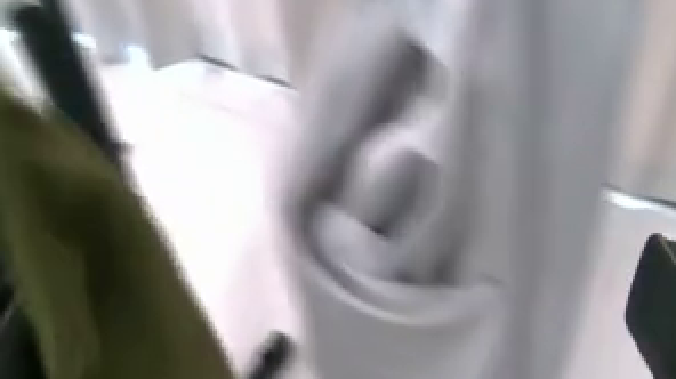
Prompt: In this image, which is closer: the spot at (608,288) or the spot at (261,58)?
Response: The spot at (608,288).

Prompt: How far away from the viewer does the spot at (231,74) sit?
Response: 172 centimeters.

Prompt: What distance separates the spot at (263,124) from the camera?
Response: 160 centimeters.

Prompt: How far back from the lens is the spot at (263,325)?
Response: 124 centimeters.

